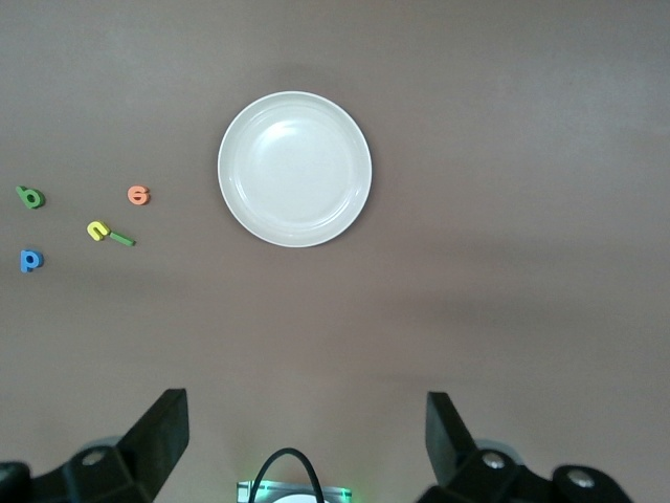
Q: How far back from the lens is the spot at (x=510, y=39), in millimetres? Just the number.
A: 500
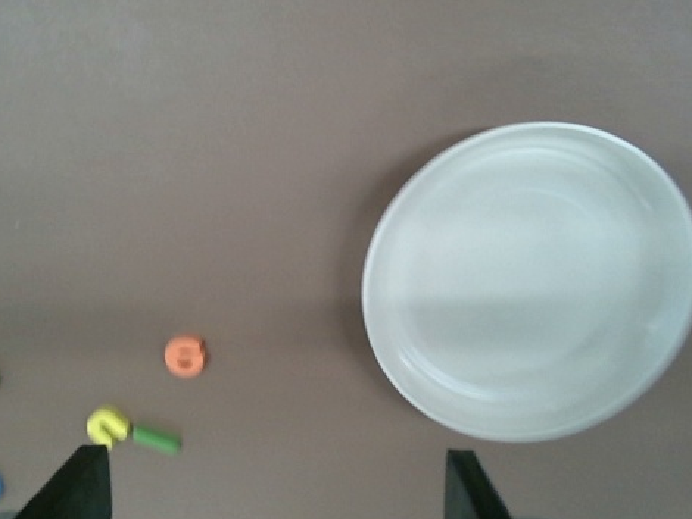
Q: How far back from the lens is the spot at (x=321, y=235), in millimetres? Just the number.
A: 354
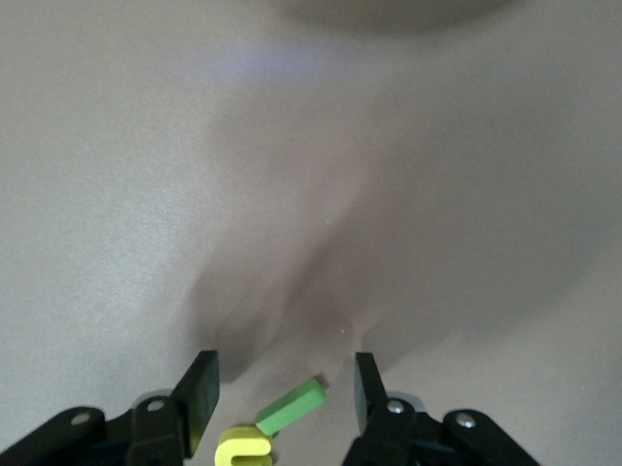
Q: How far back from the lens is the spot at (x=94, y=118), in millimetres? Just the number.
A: 137
